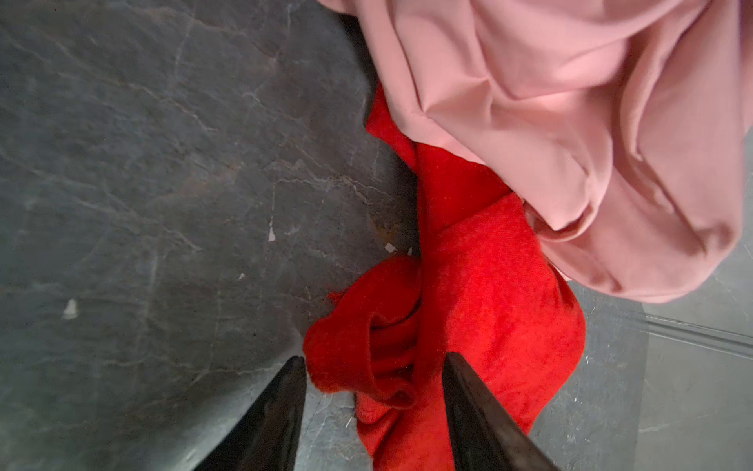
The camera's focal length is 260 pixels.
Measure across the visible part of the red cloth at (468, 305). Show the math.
True size ~ 10.8 cm
Edges: (363, 275), (584, 339)
Size in pixels = sqrt((584 - 363)**2 + (339 - 275)**2) = 230 px
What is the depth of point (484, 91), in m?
0.095
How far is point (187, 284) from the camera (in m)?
0.084
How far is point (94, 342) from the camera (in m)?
0.072
